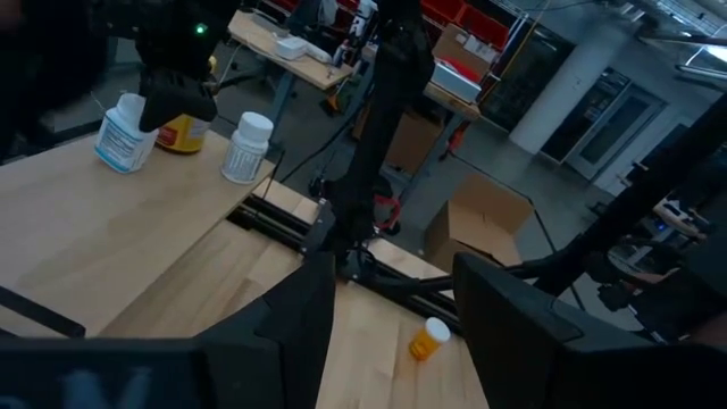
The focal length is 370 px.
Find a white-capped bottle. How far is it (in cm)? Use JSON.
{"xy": [245, 151], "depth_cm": 50.6}
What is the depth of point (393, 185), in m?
2.790
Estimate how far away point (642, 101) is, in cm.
527.7
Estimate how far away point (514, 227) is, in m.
2.813
